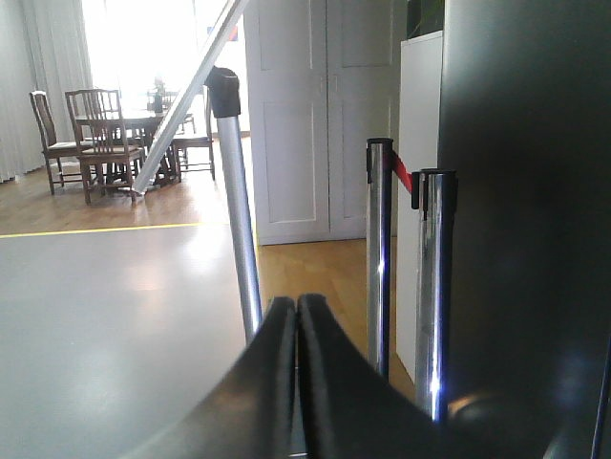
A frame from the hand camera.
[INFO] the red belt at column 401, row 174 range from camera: 3 ft.
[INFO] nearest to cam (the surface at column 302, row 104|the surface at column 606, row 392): The surface at column 606, row 392.
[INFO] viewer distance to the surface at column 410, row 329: 5 ft.
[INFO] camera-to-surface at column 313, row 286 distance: 7 ft.
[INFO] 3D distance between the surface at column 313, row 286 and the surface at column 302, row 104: 3 ft.
